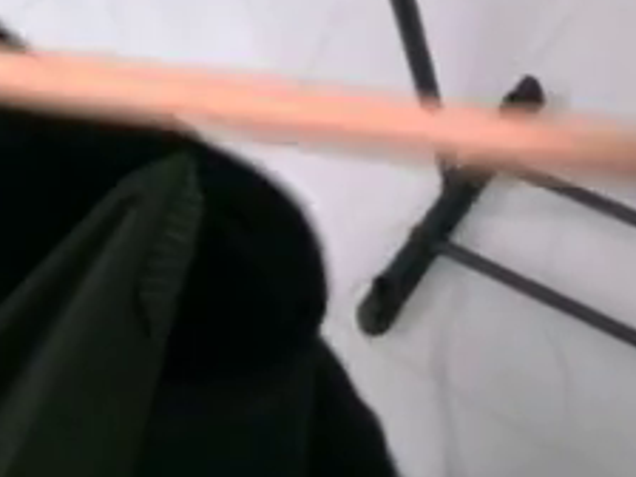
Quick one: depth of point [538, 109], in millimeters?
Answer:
The depth is 1198 mm.
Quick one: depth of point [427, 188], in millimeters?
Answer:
The depth is 1197 mm.
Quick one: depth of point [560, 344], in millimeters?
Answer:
The depth is 1041 mm.
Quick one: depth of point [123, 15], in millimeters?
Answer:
The depth is 1502 mm.
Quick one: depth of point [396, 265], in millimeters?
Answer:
The depth is 1104 mm.
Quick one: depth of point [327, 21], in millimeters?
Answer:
The depth is 1390 mm.
